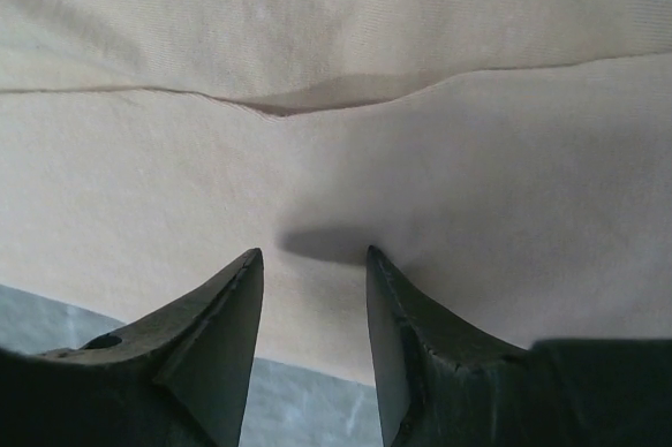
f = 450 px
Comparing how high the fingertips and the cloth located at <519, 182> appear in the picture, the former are lower.
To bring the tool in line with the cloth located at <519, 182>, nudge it right.
